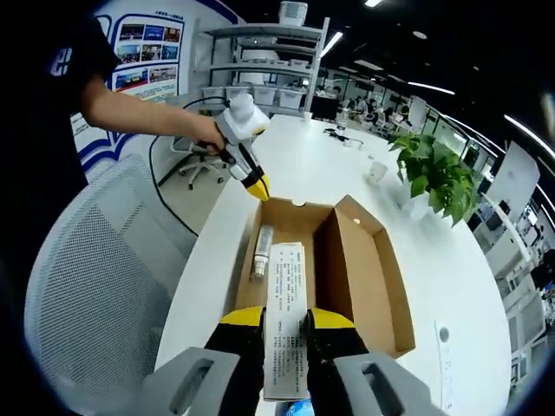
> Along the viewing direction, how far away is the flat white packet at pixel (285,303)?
11 centimeters
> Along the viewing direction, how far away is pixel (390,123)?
457 centimeters
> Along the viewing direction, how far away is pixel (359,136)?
126 centimeters
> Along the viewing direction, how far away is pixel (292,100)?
186 centimeters
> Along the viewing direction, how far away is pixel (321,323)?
9 centimeters
